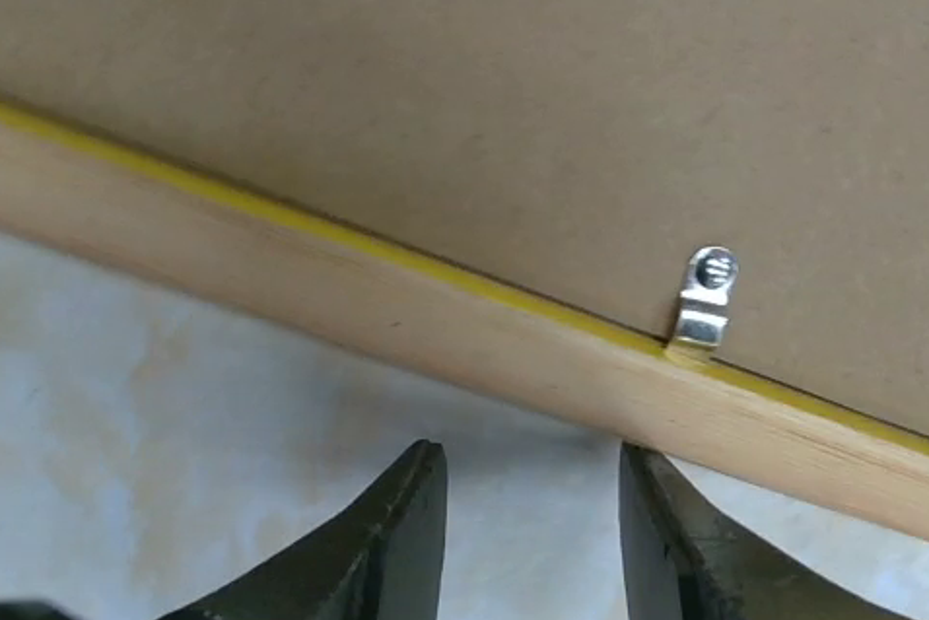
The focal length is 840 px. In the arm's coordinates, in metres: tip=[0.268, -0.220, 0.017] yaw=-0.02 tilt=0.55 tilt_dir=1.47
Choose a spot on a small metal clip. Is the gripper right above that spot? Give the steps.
Small metal clip: pixel (710, 273)
Where the gripper would land: (532, 452)
Offset right in the image ~ 0.029 m
Offset up in the image ~ 0.034 m
Image right, in the arm's axes = (cos(yaw), sin(yaw)) = (cos(-0.02), sin(-0.02)) = (1.000, -0.020)
Image up, in the arm's axes = (-sin(yaw), cos(yaw)) = (0.020, 1.000)
Move = offset right * image right + offset up * image up = 0.029 * (1.000, -0.020) + 0.034 * (0.020, 1.000) = (0.030, 0.033) m
Goal = tip + move = (0.268, -0.220) + (0.030, 0.033) = (0.298, -0.187) m
Length of the move = sqrt(0.030**2 + 0.033**2) = 0.045 m
Lined up (within 0.02 m)? 0.045 >= 0.02, so no
